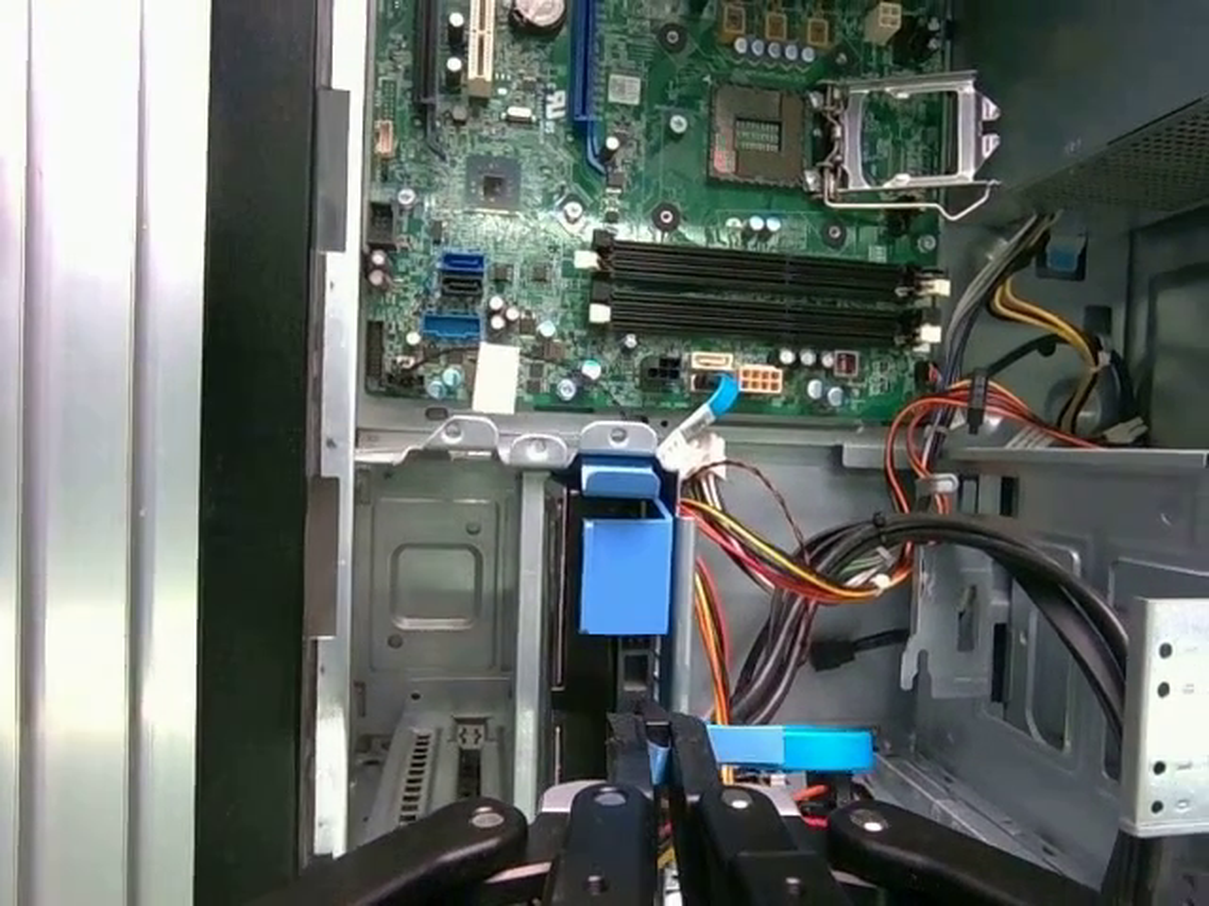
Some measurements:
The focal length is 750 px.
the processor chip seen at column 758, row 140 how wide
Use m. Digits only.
0.041

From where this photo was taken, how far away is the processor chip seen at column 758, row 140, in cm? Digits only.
32.3

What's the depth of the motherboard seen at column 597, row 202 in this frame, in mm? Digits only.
313

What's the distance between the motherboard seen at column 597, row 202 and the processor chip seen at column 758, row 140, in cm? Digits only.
7.7

